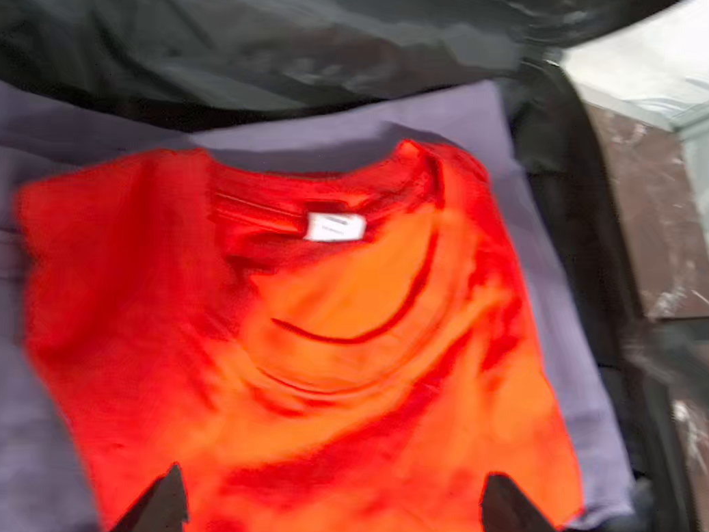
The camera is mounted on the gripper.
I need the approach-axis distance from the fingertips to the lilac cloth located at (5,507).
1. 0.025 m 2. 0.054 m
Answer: 1.
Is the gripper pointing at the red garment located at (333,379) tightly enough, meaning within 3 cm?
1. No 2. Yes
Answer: 1.
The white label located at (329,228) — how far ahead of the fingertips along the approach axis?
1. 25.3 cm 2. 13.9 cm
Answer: 2.
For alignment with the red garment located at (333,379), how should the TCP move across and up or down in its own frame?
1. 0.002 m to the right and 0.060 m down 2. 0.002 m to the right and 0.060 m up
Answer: 1.
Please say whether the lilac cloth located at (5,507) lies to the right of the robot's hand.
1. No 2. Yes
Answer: 1.
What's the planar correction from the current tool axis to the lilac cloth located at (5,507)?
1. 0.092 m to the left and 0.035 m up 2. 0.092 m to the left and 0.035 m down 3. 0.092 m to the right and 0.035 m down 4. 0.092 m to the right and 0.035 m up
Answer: 2.
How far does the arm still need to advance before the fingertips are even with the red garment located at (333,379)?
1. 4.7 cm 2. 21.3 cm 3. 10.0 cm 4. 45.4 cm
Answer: 3.
